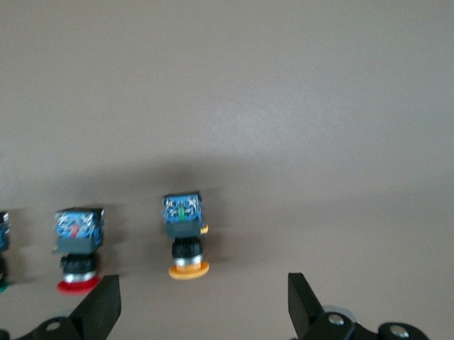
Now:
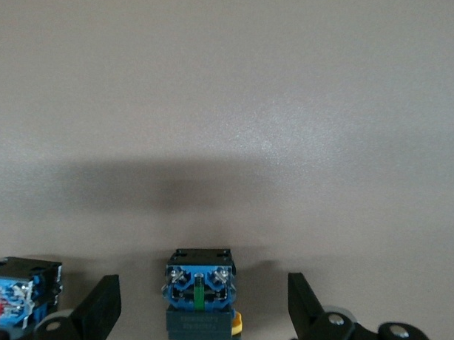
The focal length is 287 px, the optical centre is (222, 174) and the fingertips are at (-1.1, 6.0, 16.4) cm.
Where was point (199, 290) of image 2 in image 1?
[181, 210]
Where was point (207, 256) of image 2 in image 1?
[185, 194]
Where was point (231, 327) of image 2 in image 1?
[200, 228]
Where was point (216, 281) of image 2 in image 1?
[190, 205]
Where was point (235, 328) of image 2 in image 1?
[203, 230]
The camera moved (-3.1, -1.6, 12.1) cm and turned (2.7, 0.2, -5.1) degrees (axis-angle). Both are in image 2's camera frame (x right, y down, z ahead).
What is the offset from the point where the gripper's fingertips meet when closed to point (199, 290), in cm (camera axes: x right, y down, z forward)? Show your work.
Match in image 1: (181, 210)
Lens distortion: small
With the camera's turn undone = (181, 210) rotated by (-2.7, -0.2, 5.1) degrees = (176, 220)
Disparity in y = 220 − 290 = -70 px
Pixels from centre = 220 − 174 = 46 px
Depth = (focal length × move down − pixels from centre × move ahead) / disparity = (287 × (-1.6) − 46 × 12.1) / (-70) = (-459.2 − 556.6) / (-70) = -1015.8 / (-70) = 14.5 cm
Right of the camera = (x − centre x) × depth / focal length = (199 − 222) × 14.5 / 287 = -1.2 cm
Down from the camera = (y − centre y) × depth / focal length = (290 − 174) × 14.5 / 287 = 5.9 cm
Offset = (right, down, depth) − fingertips = (-1.2, 5.9, 14.5) − (-1.1, 6.0, 16.4) = (-0.1, -0.1, -1.9) cm
Between the fingers? yes
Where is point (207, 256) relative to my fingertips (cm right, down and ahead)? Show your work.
Match in image 1: (185, 194)
Lens distortion: small
With the camera's turn undone = (185, 194) rotated by (-2.7, -0.2, 5.1) degrees = (182, 204)
Disparity in y = 204 − 256 = -52 px
Pixels from centre = 204 − 174 = 30 px
Depth = (focal length × move down − pixels from centre × move ahead) / disparity = (287 × (-1.6) − 30 × 12.1) / (-52) = (-459.2 − 363) / (-52) = -822.2 / (-52) = 15.8 cm
Right of the camera = (x − centre x) × depth / focal length = (207 − 222) × 15.8 / 287 = -0.8 cm
Down from the camera = (y − centre y) × depth / focal length = (256 − 174) × 15.8 / 287 = 4.5 cm
Offset = (right, down, depth) − fingertips = (-0.8, 4.5, 15.8) − (-1.1, 6.0, 16.4) = (0.3, -1.5, -0.6) cm
Between the fingers? maybe
